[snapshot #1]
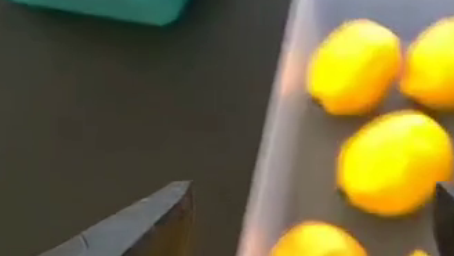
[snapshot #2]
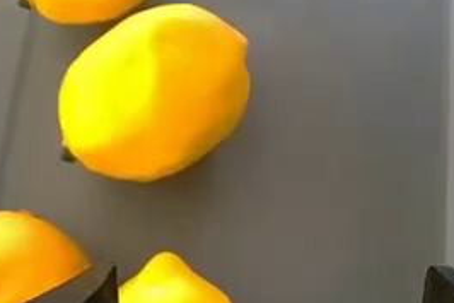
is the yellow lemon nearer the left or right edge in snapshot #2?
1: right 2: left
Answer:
2
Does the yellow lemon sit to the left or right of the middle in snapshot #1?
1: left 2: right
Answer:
2
